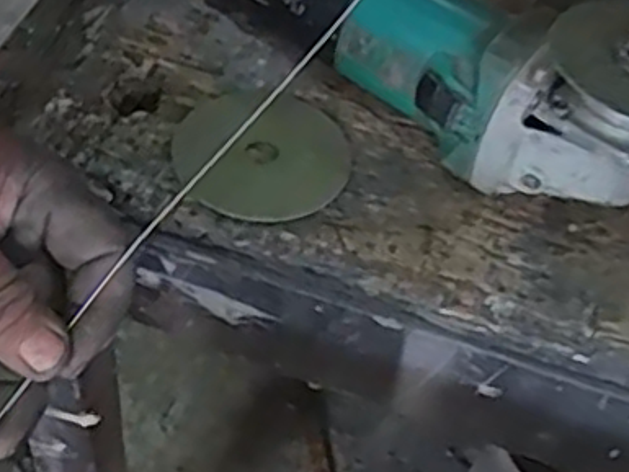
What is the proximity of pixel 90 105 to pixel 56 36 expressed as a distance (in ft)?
0.189

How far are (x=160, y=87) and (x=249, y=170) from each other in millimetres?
72

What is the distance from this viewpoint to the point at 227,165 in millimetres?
432

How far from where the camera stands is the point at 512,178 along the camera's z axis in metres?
0.410

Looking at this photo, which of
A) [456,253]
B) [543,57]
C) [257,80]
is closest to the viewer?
[543,57]

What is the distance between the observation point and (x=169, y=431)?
1.119m

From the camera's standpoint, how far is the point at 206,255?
42.3 cm

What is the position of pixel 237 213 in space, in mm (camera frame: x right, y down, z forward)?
(-34, -10, 413)

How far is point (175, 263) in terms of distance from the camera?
0.432 m

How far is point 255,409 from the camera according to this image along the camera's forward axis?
1.143m

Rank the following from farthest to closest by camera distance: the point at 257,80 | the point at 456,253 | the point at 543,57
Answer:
the point at 257,80
the point at 456,253
the point at 543,57

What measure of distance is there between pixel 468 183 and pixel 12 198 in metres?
0.216

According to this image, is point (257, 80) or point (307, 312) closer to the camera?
point (307, 312)

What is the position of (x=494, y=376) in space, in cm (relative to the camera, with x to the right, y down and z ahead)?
(7.8, 6.1, 42.2)

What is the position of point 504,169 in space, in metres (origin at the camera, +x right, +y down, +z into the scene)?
(0.081, -0.029, 0.408)

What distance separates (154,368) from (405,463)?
32.2 centimetres

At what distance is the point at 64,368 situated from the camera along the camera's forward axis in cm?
30.6

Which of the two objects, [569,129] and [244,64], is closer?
[569,129]

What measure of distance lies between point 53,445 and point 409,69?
37.6 centimetres

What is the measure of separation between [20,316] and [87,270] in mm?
27

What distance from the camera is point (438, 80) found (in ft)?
1.351

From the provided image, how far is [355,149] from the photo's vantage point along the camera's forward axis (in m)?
0.449

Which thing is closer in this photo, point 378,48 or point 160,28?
point 378,48
